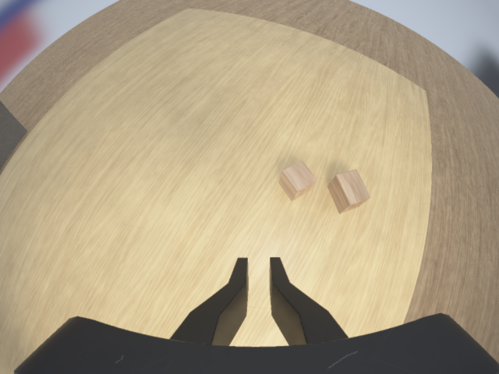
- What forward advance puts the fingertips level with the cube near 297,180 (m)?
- 0.203 metres.
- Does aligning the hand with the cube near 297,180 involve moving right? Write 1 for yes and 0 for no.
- 1
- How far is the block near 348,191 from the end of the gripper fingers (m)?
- 0.235 metres.
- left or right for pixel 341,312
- Right.
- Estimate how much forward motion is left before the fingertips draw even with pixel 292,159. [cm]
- 26.8 centimetres.
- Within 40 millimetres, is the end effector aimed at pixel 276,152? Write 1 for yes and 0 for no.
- 0
